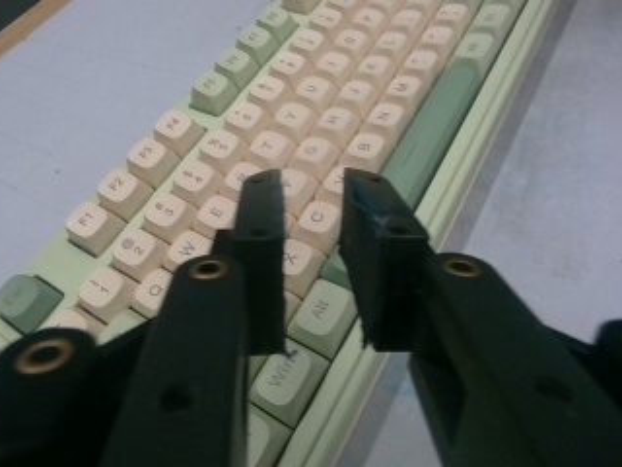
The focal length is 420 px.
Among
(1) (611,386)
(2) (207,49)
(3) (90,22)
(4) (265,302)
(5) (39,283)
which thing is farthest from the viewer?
(3) (90,22)

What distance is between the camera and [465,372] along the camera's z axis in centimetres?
6.4

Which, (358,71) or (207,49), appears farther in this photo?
(207,49)

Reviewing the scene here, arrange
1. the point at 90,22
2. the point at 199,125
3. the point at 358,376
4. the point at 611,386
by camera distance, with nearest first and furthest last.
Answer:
the point at 611,386
the point at 358,376
the point at 199,125
the point at 90,22

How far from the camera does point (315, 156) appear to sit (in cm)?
17.2

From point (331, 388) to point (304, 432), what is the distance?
0.050ft

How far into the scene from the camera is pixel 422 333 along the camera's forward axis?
85 millimetres

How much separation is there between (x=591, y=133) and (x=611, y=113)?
0.051 feet

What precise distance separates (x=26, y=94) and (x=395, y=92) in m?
0.278

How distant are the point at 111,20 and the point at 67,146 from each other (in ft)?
0.484

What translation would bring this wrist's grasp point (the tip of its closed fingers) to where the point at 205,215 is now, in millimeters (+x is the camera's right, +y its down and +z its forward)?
(-41, -3, 56)

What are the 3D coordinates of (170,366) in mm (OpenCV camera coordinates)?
(-19, 18, 57)

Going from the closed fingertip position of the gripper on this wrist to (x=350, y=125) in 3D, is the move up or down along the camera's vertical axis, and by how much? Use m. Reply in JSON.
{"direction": "up", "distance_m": 0.041}

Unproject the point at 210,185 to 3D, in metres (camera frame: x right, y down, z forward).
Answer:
(-0.041, -0.020, 0.172)

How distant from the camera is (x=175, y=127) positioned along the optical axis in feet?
0.614

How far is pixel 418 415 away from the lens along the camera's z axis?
0.464 ft

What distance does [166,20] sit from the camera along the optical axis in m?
0.323

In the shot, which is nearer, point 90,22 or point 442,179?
point 442,179

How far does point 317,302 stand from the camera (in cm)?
13.9

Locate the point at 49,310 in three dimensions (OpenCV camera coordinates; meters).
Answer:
(-0.099, 0.029, 0.154)

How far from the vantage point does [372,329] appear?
9.1 cm

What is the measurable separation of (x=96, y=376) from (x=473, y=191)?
16.6 centimetres

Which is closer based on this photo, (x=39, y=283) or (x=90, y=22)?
(x=39, y=283)

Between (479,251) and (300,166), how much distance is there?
79 millimetres

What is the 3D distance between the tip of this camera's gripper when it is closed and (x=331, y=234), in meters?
0.046

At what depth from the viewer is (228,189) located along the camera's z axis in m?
0.170

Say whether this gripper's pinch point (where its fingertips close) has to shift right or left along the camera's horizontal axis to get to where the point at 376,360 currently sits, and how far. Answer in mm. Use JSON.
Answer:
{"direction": "right", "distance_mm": 22}
